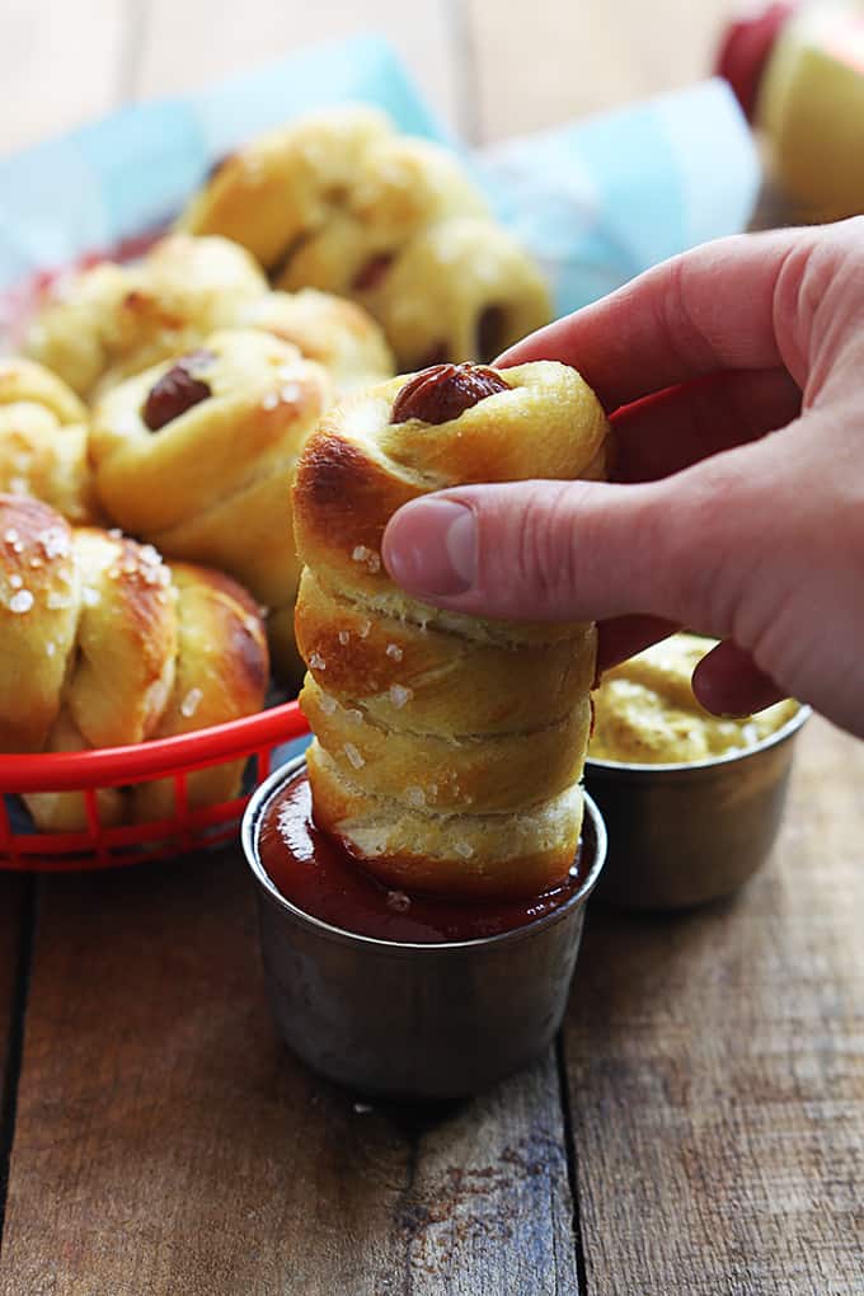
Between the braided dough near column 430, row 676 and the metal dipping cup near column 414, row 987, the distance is 62 millimetres.
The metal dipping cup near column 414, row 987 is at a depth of 421 millimetres.
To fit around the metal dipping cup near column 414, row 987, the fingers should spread 67 millimetres.
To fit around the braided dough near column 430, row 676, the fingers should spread 51 millimetres.
